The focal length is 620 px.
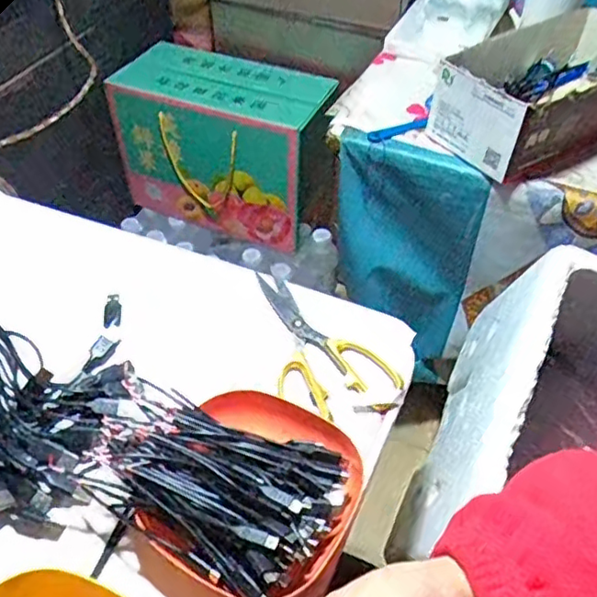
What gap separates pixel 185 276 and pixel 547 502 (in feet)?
1.296

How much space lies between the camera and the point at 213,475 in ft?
1.349

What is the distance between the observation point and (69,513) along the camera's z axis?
43.5cm

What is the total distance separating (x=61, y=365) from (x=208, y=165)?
0.516 meters

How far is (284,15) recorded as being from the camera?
0.921 m

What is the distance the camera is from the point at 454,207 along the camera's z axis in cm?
73.5

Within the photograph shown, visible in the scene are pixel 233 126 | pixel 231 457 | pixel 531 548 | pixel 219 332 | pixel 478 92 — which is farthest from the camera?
pixel 233 126

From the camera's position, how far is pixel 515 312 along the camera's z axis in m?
0.645

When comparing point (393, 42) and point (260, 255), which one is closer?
point (393, 42)

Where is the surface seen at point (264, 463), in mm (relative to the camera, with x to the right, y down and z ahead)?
(-23, 112, 423)

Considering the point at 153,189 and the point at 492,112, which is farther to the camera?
the point at 153,189

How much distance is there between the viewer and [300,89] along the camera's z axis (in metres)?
0.936

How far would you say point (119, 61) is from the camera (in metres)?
0.988

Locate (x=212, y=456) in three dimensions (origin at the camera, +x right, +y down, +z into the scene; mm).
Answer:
(-58, 107, 422)

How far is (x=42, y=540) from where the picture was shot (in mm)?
423

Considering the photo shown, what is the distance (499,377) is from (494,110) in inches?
10.55

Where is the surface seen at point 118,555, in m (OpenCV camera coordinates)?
(-0.122, 0.173, 0.419)

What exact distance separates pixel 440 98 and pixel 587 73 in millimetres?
172

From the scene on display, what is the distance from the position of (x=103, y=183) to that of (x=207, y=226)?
0.609 ft

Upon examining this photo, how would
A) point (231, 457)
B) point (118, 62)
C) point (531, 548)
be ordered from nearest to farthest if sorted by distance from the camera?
point (531, 548), point (231, 457), point (118, 62)

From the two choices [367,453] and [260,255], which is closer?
[367,453]

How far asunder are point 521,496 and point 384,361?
0.226 meters

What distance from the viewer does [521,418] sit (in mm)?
555
